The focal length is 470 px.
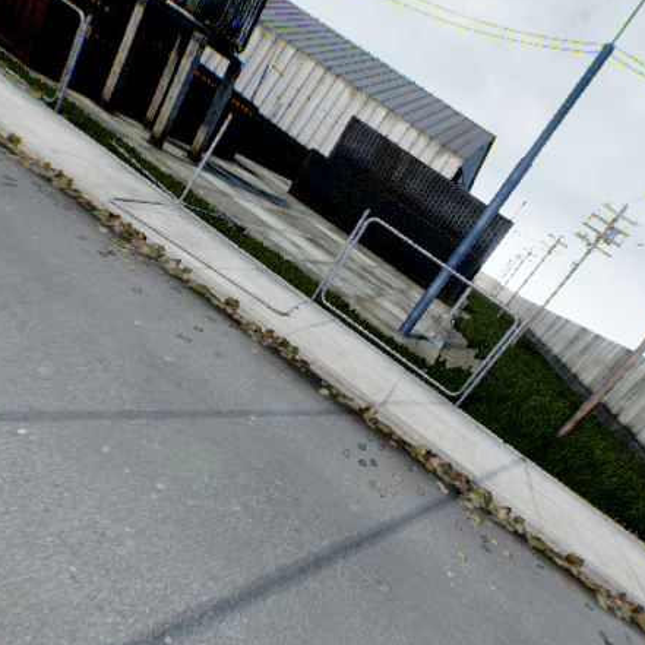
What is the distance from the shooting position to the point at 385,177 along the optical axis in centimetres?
3109

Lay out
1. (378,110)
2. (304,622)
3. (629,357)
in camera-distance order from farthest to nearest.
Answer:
(378,110) → (629,357) → (304,622)

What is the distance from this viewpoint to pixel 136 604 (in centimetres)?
258

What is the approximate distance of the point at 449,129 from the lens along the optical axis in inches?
2284

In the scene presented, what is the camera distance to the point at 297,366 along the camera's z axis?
23.5 ft

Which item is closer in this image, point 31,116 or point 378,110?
point 31,116

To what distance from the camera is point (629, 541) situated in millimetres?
8264

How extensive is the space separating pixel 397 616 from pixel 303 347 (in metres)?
4.42

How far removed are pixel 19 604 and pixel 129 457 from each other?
138 cm

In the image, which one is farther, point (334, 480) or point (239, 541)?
point (334, 480)

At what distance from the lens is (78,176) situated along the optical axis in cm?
854

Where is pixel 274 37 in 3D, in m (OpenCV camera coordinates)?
(-4.95, -29.23, 53.06)

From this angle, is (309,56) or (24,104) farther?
(309,56)

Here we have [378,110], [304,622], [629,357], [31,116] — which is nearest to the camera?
[304,622]

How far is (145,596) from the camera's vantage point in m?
2.65

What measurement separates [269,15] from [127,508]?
7036cm

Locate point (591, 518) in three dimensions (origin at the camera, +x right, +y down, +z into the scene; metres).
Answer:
(5.01, 3.66, 8.19)

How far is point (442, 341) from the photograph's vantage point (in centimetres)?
1576

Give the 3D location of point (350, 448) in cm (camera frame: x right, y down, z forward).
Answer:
(36, 162, 577)

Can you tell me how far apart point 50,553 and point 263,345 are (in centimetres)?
469

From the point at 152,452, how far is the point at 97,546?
105cm

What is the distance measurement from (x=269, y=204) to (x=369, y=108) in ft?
133

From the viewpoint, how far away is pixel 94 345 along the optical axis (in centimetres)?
467
